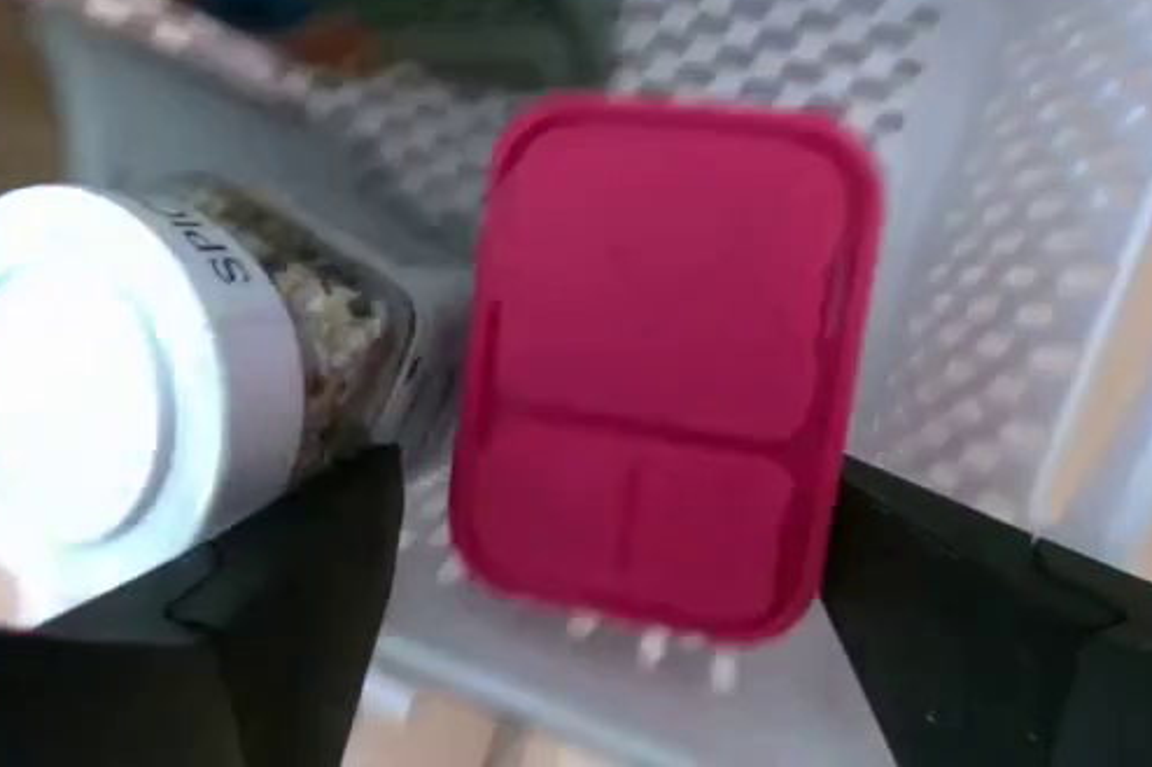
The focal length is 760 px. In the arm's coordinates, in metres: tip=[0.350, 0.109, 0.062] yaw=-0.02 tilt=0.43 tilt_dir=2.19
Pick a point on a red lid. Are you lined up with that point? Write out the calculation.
Red lid: at (677, 252)
Going straight down, the gripper lands at: (605, 485)
Gap right in the image ≈ 0.012 m
Gap up in the image ≈ 0.031 m
Image right, in the arm's axes = (cos(yaw), sin(yaw)) = (cos(-0.02), sin(-0.02)) = (1.000, -0.020)
Image up, in the arm's axes = (-sin(yaw), cos(yaw)) = (0.020, 1.000)
Move = gap right * image right + gap up * image up = 0.012 * (1.000, -0.020) + 0.031 * (0.020, 1.000) = (0.013, 0.031) m
New position = tip + move = (0.350, 0.109) + (0.013, 0.031) = (0.363, 0.140) m
Length of the move = sqrt(0.013^2 + 0.031^2) = 0.034 m
Lined up (within 0.02 m)? 0.034 >= 0.02, so no
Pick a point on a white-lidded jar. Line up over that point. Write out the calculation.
White-lidded jar: at (117, 357)
Going straight down, the gripper lands at: (605, 485)
Gap right in the image ≈ -0.039 m
Gap up in the image ≈ 0.019 m
Image right, in the arm's axes = (cos(yaw), sin(yaw)) = (cos(-0.02), sin(-0.02)) = (1.000, -0.020)
Image up, in the arm's axes = (-sin(yaw), cos(yaw)) = (0.020, 1.000)
Move = gap right * image right + gap up * image up = -0.039 * (1.000, -0.020) + 0.019 * (0.020, 1.000) = (-0.039, 0.020) m
New position = tip + move = (0.350, 0.109) + (-0.039, 0.020) = (0.311, 0.129) m
Length of the move = sqrt((-0.039)^2 + 0.020^2) = 0.044 m
Already lined up (within 0.02 m)? 0.044 >= 0.02, so no
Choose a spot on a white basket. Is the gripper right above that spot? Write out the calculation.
White basket: at (1013, 52)
Going straight down, the gripper lands at: (605, 485)
Gap right in the image ≈ 0.073 m
Gap up in the image ≈ 0.080 m
Image right, in the arm's axes = (cos(yaw), sin(yaw)) = (cos(-0.02), sin(-0.02)) = (1.000, -0.020)
Image up, in the arm's axes = (-sin(yaw), cos(yaw)) = (0.020, 1.000)
Move = gap right * image right + gap up * image up = 0.073 * (1.000, -0.020) + 0.080 * (0.020, 1.000) = (0.075, 0.079) m
New position = tip + move = (0.350, 0.109) + (0.075, 0.079) = (0.425, 0.188) m
Length of the move = sqrt(0.075^2 + 0.079^2) = 0.109 m
Lined up (within 0.02 m)? 0.109 >= 0.02, so no
